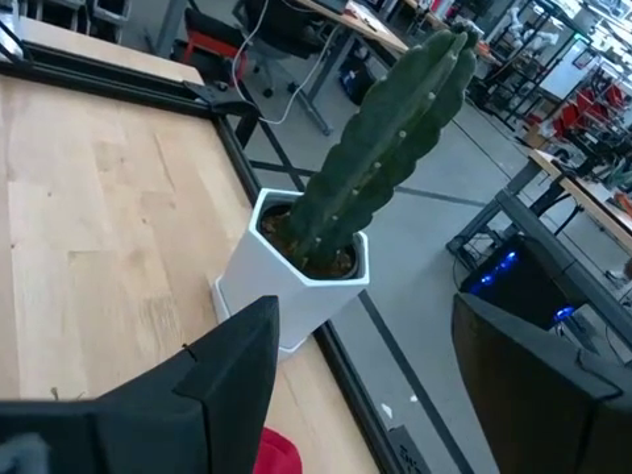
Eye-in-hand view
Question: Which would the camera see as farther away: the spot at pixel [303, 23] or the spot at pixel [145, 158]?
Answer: the spot at pixel [303, 23]

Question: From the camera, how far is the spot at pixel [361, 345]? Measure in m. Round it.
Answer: 1.9 m

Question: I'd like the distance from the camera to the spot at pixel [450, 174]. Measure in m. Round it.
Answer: 4.2 m

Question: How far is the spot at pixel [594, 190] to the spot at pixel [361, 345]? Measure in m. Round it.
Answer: 1.5 m

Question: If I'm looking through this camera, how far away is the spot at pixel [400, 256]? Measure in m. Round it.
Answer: 2.6 m

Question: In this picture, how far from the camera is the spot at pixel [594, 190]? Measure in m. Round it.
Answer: 2.2 m

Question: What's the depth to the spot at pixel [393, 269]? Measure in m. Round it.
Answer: 2.4 m

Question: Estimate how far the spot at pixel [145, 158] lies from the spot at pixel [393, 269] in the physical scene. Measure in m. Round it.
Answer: 2.0 m

